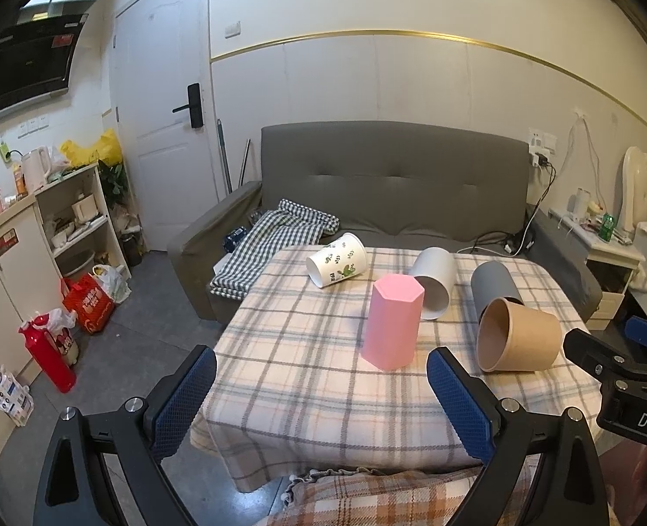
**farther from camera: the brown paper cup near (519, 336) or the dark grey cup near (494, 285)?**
The dark grey cup sits farther back.

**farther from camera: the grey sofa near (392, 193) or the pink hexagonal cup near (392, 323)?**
The grey sofa sits farther back.

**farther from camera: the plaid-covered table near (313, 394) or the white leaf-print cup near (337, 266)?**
The white leaf-print cup sits farther back.

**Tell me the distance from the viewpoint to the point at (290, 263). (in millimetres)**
Roughly 489 millimetres from the viewpoint.

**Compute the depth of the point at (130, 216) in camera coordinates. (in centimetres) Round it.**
Looks like 161 centimetres.

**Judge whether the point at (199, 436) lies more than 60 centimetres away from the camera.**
No.

